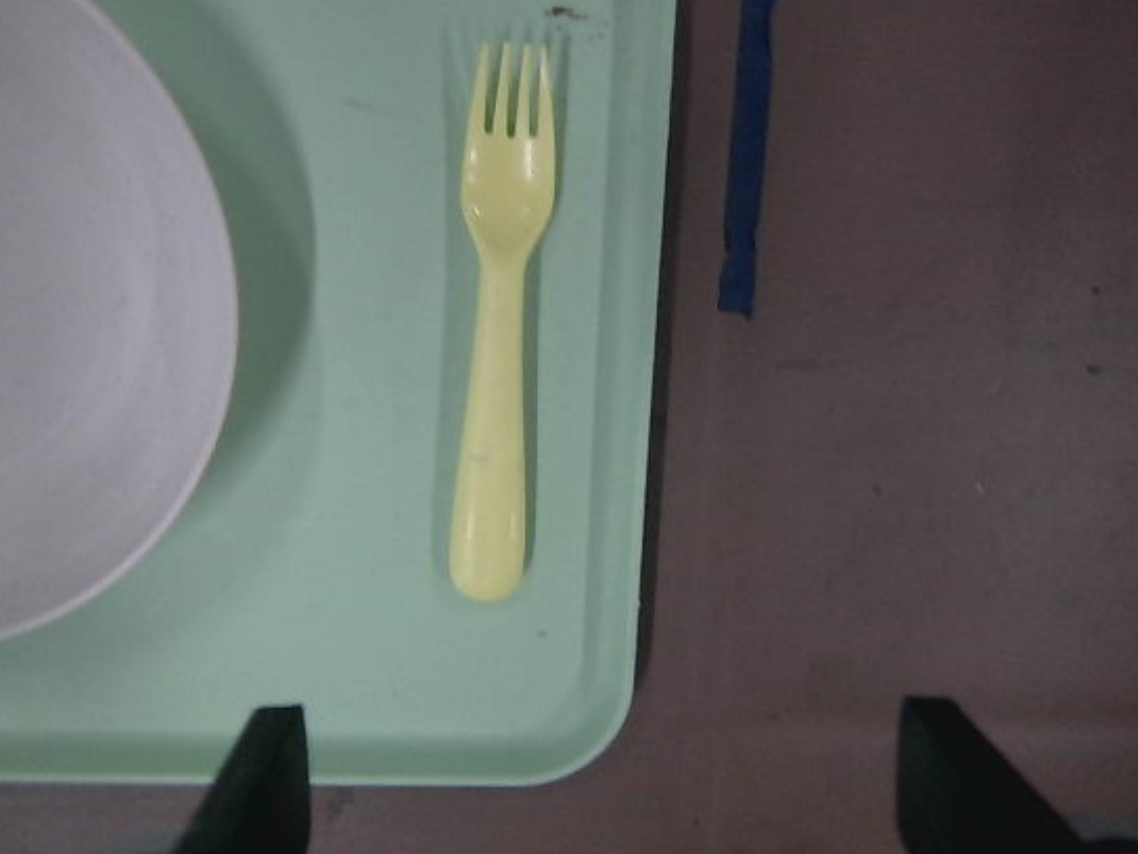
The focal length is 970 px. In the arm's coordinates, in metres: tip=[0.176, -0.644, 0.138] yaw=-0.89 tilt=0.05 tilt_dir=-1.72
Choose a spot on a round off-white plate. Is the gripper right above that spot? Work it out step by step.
Round off-white plate: at (57, 291)
Spot straight below the gripper: (553, 511)
Offset right in the image ≈ -0.135 m
Offset up in the image ≈ 0.070 m
Image right, in the arm's axes = (cos(yaw), sin(yaw)) = (cos(-0.89), sin(-0.89)) = (0.629, -0.777)
Image up, in the arm's axes = (-sin(yaw), cos(yaw)) = (0.777, 0.629)
Move = offset right × image right + offset up × image up = -0.135 × (0.629, -0.777) + 0.070 × (0.777, 0.629) = (-0.031, 0.149) m
Target = tip + move = (0.176, -0.644) + (-0.031, 0.149) = (0.145, -0.495) m
Distance to move = √((-0.031)² + 0.149²) = 0.152 m
Lined up (within 0.02 m)? 0.152 ≥ 0.02, so no
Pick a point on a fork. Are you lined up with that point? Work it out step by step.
Fork: at (509, 166)
Spot straight below the gripper: (553, 511)
Offset right in the image ≈ -0.010 m
Offset up in the image ≈ 0.100 m
Image right, in the arm's axes = (cos(yaw), sin(yaw)) = (cos(-0.89), sin(-0.89)) = (0.629, -0.777)
Image up, in the arm's axes = (-sin(yaw), cos(yaw)) = (0.777, 0.629)
Move = offset right × image right + offset up × image up = -0.010 × (0.629, -0.777) + 0.100 × (0.777, 0.629) = (0.071, 0.071) m
Target = tip + move = (0.176, -0.644) + (0.071, 0.071) = (0.247, -0.573) m
Distance to move = √(0.071² + 0.071²) = 0.100 m
Lined up (within 0.02 m)? 0.100 ≥ 0.02, so no
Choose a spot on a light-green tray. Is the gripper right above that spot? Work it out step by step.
Light-green tray: at (308, 9)
Spot straight below the gripper: (553, 511)
Offset right in the image ≈ -0.063 m
Offset up in the image ≈ 0.142 m
Image right, in the arm's axes = (cos(yaw), sin(yaw)) = (cos(-0.89), sin(-0.89)) = (0.629, -0.777)
Image up, in the arm's axes = (-sin(yaw), cos(yaw)) = (0.777, 0.629)
Move = offset right × image right + offset up × image up = -0.063 × (0.629, -0.777) + 0.142 × (0.777, 0.629) = (0.071, 0.138) m
Target = tip + move = (0.176, -0.644) + (0.071, 0.138) = (0.247, -0.506) m
Distance to move = √(0.071² + 0.138²) = 0.155 m
Lined up (within 0.02 m)? 0.155 ≥ 0.02, so no
